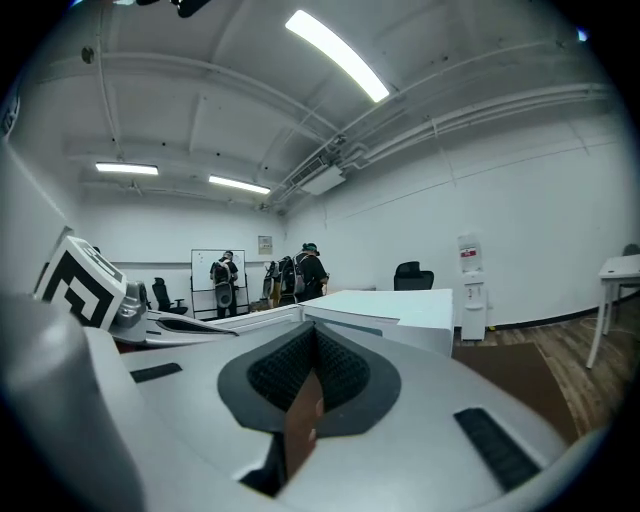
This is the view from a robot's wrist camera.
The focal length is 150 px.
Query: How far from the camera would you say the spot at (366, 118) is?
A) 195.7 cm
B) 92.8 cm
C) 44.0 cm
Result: A) 195.7 cm
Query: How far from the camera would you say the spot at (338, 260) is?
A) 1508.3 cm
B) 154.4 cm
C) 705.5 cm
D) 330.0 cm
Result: D) 330.0 cm
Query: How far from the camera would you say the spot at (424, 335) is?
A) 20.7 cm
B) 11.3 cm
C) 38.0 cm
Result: A) 20.7 cm
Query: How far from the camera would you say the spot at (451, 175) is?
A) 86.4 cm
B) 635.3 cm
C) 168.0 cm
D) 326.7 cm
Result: C) 168.0 cm
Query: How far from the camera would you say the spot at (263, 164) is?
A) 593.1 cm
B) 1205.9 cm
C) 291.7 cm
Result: C) 291.7 cm
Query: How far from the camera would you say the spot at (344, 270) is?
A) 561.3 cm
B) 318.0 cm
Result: B) 318.0 cm
